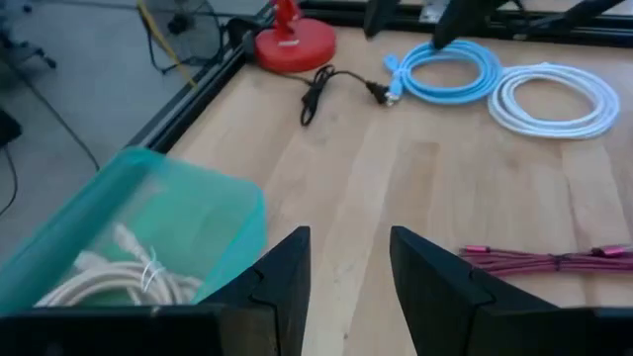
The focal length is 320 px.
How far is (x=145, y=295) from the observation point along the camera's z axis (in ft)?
0.940

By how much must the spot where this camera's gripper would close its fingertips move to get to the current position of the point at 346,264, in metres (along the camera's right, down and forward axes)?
(0.017, 0.063, 0.207)

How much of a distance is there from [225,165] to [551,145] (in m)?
0.411

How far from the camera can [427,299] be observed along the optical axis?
77mm

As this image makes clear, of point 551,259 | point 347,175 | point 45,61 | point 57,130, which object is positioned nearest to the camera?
point 551,259

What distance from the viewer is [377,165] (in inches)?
15.58

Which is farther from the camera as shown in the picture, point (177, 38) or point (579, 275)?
point (177, 38)

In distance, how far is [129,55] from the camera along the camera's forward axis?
261.9 centimetres

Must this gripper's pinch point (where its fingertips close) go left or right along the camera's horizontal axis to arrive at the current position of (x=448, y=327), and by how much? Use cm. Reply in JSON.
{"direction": "right", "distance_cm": 1.7}

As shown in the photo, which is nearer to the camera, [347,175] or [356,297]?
[356,297]

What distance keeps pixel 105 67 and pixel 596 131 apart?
3.071 meters

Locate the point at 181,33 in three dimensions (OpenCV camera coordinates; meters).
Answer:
(-0.948, -1.022, 2.190)

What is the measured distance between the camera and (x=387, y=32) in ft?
1.996

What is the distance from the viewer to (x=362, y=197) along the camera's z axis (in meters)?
0.368

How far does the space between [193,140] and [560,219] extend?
45.9 cm

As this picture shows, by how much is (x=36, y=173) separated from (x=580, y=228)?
7.856 ft

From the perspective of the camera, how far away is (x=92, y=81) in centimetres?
240.9

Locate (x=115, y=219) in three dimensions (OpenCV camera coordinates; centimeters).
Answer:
(-23.9, 4.4, 37.3)

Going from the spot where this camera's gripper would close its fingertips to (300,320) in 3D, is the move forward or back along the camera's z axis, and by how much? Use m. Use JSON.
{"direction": "back", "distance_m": 0.026}

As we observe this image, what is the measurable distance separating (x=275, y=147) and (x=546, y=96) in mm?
387

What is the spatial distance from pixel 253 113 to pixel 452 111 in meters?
0.289

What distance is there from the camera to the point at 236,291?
64 mm

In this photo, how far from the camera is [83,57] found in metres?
2.657

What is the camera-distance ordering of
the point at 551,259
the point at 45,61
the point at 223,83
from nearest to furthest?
the point at 551,259, the point at 223,83, the point at 45,61

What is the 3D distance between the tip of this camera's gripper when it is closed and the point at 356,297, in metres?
0.207

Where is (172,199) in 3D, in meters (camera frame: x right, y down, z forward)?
(-0.179, 0.022, 0.390)

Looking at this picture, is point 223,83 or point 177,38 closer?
point 223,83
